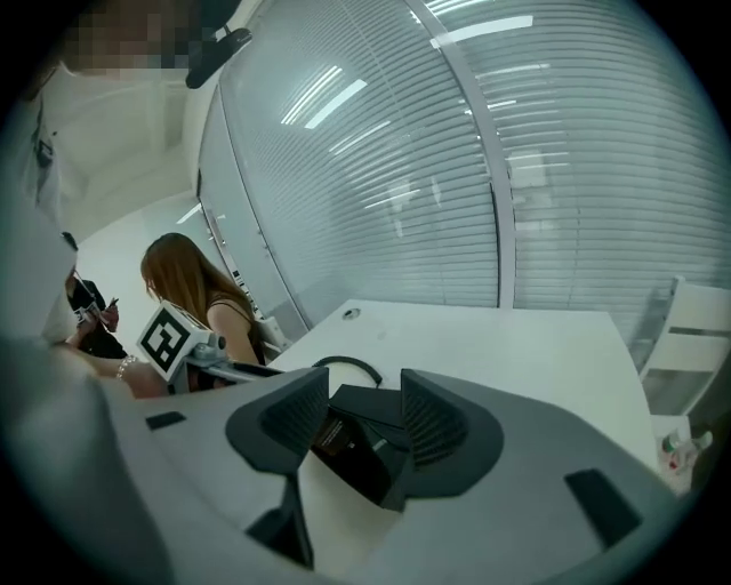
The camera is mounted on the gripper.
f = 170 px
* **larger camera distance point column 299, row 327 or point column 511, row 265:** point column 299, row 327
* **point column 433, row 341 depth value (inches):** 14.2
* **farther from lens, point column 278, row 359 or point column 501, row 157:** point column 278, row 359
